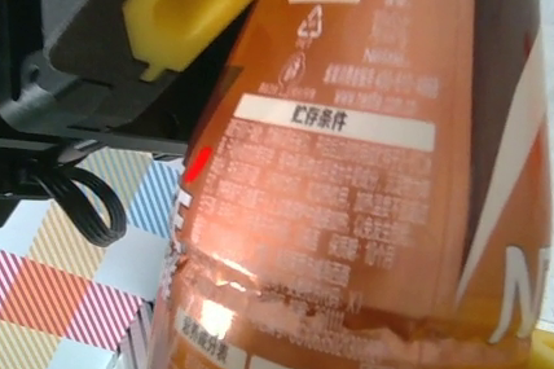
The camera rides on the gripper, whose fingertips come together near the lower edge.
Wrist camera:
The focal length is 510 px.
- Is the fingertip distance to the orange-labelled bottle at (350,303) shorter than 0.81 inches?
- no
